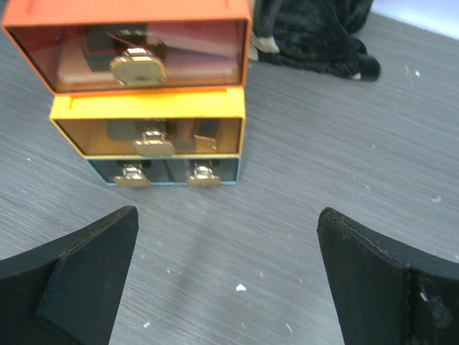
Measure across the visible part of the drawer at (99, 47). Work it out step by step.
Actual size ≈ 16.2 cm
Endpoints: (16, 47), (247, 47)
Apparent size = 247 - 16 = 231 px
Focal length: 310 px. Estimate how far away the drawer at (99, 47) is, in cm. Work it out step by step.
Distance from the camera = focal length × actual size / apparent size = 310 × 16.2 / 231 = 21.7 cm
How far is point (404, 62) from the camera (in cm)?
48.8
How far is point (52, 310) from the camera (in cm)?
8.0
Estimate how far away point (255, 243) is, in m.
0.363
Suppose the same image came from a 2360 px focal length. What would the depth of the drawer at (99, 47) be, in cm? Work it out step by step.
Distance from the camera = focal length × actual size / apparent size = 2360 × 16.2 / 231 = 165.5 cm
